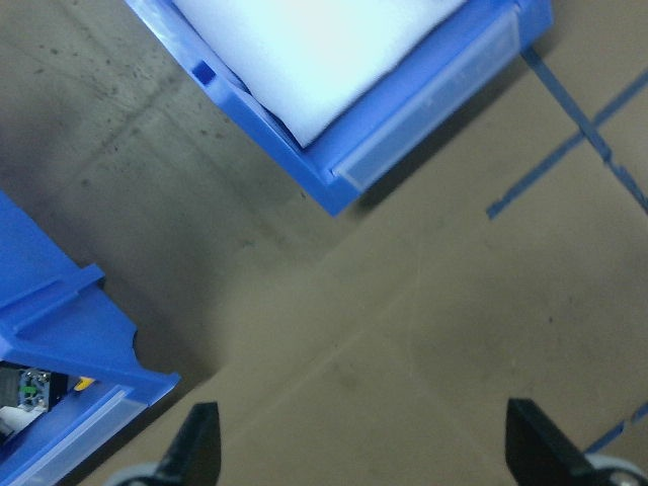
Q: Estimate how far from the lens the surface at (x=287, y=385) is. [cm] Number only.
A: 41.6
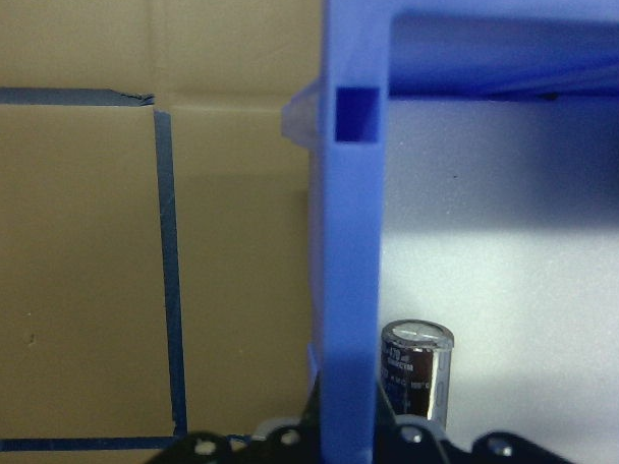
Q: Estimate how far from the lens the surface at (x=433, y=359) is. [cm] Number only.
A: 19.7
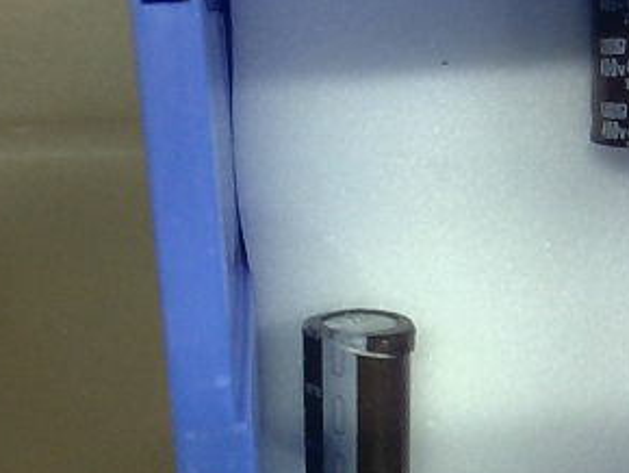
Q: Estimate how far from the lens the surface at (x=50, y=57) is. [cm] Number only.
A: 29.1
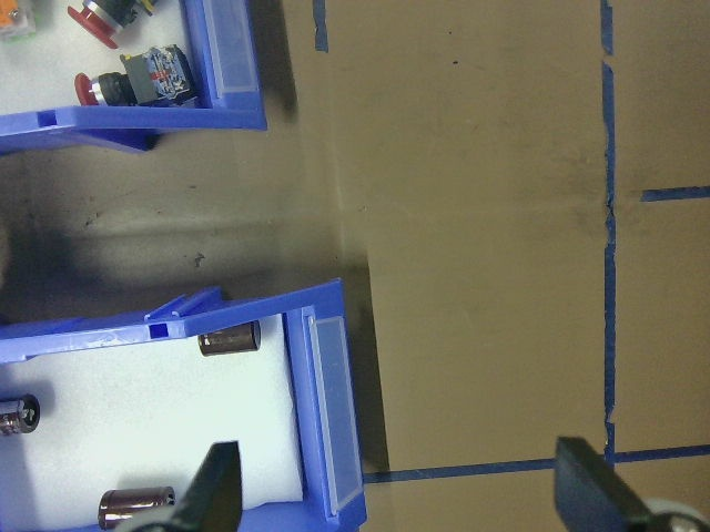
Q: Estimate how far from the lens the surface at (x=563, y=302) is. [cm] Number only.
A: 45.1
